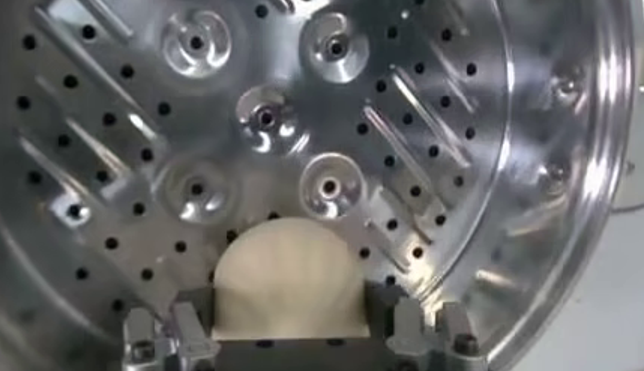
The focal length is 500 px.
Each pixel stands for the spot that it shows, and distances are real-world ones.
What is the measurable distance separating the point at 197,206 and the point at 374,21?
13.5cm

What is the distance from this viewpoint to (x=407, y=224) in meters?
0.29

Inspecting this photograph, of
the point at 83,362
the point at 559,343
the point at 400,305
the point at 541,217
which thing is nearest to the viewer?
the point at 400,305

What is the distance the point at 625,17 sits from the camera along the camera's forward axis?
0.713 feet

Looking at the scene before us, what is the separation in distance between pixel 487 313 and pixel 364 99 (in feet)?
0.42

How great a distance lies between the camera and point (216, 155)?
0.25 m

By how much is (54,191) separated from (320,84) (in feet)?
0.48

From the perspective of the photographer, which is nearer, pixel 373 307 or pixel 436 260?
pixel 373 307

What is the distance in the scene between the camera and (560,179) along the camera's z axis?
25.0 cm

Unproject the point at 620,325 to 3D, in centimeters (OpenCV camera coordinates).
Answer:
(32.2, 15.1, 56.1)

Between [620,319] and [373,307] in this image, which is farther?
[620,319]

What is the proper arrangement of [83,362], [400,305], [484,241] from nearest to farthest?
[400,305] → [83,362] → [484,241]

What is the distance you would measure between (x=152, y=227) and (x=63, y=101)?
0.248 ft

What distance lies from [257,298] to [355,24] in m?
0.15

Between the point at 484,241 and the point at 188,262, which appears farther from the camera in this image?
the point at 484,241

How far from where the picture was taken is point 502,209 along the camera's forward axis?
0.28 metres

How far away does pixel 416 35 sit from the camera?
273mm

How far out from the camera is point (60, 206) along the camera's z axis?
23.6 centimetres

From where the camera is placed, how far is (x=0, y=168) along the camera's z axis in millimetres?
220

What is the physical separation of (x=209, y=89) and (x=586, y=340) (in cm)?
50.4

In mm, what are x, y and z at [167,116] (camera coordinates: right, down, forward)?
(-78, -35, 243)

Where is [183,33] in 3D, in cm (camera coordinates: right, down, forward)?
(-6.8, -7.4, 23.7)

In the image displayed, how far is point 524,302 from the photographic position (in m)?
0.24
